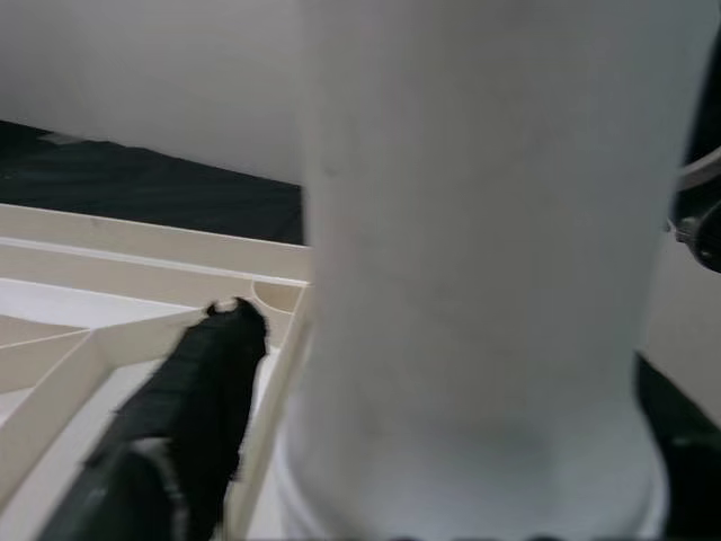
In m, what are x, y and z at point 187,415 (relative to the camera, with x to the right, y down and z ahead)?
(-0.025, 0.021, 0.065)

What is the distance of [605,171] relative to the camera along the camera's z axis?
0.061 metres

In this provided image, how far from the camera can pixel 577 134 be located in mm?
60

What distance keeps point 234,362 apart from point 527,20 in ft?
0.232

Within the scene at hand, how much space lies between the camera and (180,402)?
0.065 metres

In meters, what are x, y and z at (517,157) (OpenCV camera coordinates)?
(0.020, -0.014, 0.060)

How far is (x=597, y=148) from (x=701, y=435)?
0.136ft

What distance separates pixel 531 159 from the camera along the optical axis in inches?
2.34

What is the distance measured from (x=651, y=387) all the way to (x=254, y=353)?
71 mm

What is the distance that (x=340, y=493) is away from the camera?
0.063 metres

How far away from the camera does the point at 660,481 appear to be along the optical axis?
0.210 ft

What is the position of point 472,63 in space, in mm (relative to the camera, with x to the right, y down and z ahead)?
(14, -27, 60)

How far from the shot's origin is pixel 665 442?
0.207 feet

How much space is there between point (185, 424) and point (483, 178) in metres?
0.054

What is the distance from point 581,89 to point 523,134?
0.011 m

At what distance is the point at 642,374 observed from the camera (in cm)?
7.2

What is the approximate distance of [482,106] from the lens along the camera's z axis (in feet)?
0.196
